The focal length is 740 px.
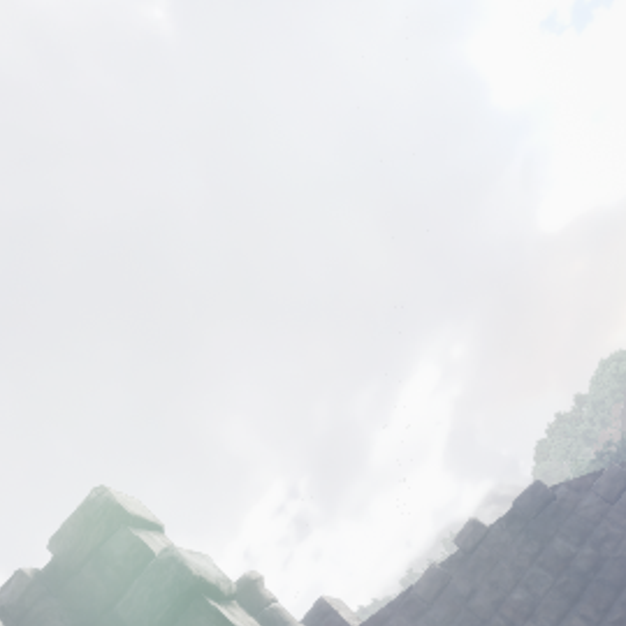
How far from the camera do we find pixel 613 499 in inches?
535

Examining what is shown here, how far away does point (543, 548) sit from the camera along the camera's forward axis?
44.8 feet

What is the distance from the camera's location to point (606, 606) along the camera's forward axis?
1296 centimetres

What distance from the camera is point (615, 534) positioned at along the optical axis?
13371 millimetres

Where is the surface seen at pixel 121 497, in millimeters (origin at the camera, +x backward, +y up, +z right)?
(-6678, -1657, -1708)

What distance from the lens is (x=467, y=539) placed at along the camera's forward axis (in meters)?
14.1

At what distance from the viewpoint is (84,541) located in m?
6.32

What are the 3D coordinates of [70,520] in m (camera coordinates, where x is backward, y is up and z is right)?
(-6.44, -1.80, -2.09)

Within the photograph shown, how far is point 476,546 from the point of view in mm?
13982

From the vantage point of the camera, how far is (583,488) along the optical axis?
45.5 feet

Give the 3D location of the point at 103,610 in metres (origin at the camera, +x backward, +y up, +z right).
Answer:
(-6.03, -2.42, -1.69)

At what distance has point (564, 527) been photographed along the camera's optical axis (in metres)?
13.7
